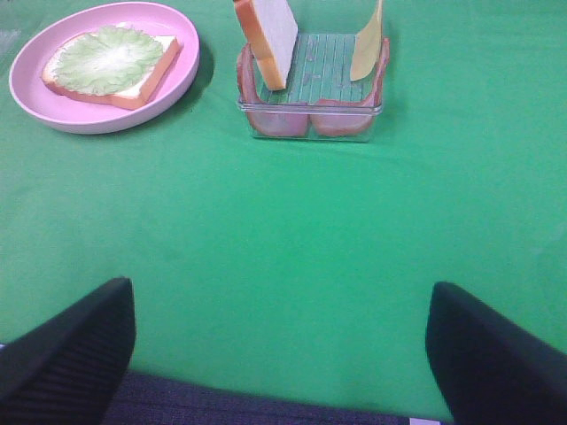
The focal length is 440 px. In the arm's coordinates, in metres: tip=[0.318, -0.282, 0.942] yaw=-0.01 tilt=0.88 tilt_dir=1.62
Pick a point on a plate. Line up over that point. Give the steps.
Plate: pixel (64, 114)
Where the gripper would land: (301, 393)
Offset right in the picture: about -0.245 m
Offset up in the picture: about 0.280 m
Picture right, in the arm's axes = (cos(yaw), sin(yaw)) = (cos(-0.01), sin(-0.01)) = (1.000, -0.010)
Picture up, in the arm's axes = (-sin(yaw), cos(yaw)) = (0.010, 1.000)
Move = offset right * picture right + offset up * picture up = -0.245 * (1.000, -0.010) + 0.280 * (0.010, 1.000) = (-0.242, 0.282) m
New position = tip + move = (0.318, -0.282) + (-0.242, 0.282) = (0.076, 0.000) m
Length of the move = sqrt((-0.242)^2 + 0.282^2) = 0.372 m
Lined up before the move (within 0.02 m)? 0.372 >= 0.02, so no
